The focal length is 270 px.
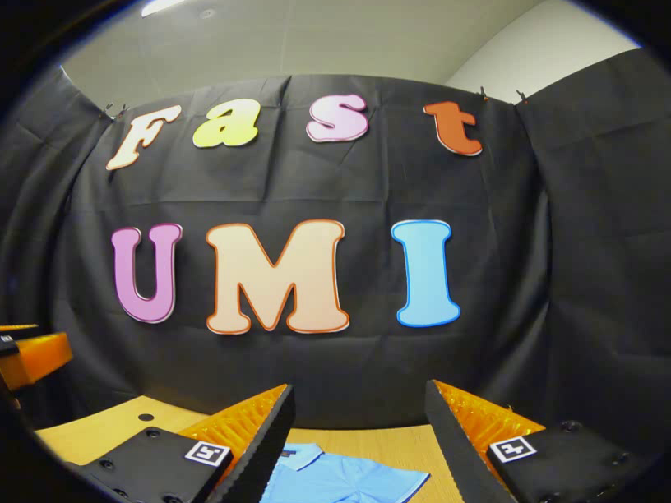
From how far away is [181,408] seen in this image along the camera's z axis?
1.821ft

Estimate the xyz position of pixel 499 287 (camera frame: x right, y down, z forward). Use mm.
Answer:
(453, 107, 621)

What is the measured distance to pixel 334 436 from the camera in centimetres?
51.2

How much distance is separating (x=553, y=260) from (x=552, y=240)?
83 millimetres

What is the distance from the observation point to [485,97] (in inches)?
35.10

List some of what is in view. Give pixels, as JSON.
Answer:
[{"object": "pale wooden worktop", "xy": [99, 431]}]

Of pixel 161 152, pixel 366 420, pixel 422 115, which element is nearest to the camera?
pixel 366 420

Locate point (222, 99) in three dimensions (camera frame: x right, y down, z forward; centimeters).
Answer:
(-41.6, -61.4, 72.4)

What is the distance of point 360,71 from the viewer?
1771 mm

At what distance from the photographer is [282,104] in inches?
29.16

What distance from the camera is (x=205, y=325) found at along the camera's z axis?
592mm

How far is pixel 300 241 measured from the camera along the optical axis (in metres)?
0.64

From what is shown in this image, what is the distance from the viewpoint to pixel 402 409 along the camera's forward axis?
54.2 cm

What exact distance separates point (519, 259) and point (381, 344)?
1.660ft

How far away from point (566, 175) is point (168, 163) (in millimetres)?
1300

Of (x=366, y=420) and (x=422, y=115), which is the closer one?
(x=366, y=420)

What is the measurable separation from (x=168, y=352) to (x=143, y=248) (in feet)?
1.07
